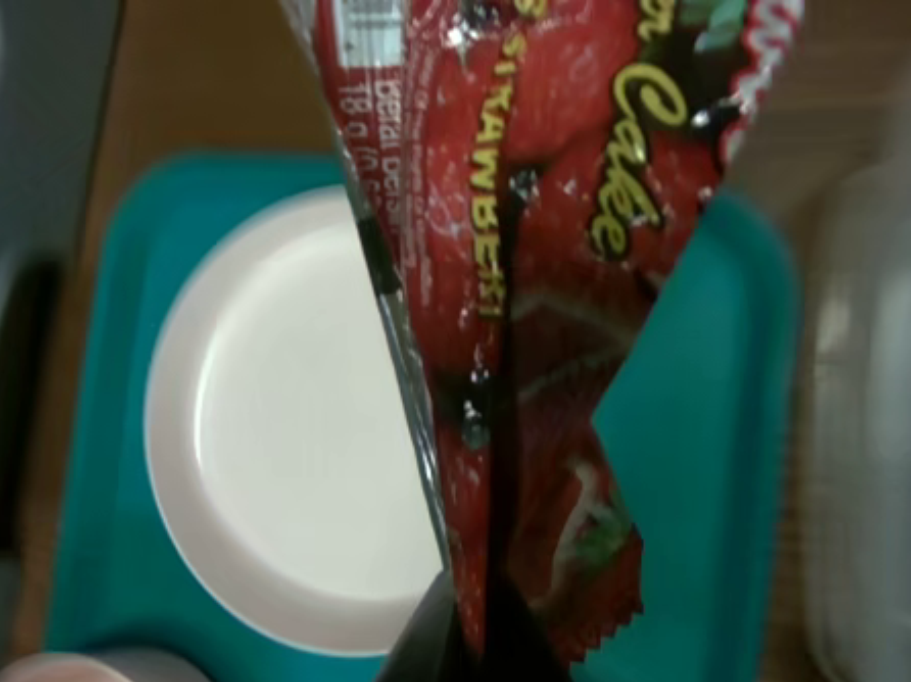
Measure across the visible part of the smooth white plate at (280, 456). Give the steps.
Physical size ~ 17.4 cm
Edges: (227, 240), (328, 653)
Size in pixels = sqrt((328 - 227)**2 + (653 - 240)**2) = 425 px
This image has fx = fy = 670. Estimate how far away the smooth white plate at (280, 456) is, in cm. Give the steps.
Distance = focal length * physical size / size in pixels = 670 * 17.4 / 425 = 27.4 cm
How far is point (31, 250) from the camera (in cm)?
32.0
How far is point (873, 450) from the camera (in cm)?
23.1
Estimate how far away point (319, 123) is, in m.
0.300
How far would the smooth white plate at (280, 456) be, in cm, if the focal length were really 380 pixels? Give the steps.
Distance = focal length * physical size / size in pixels = 380 * 17.4 / 425 = 15.6 cm
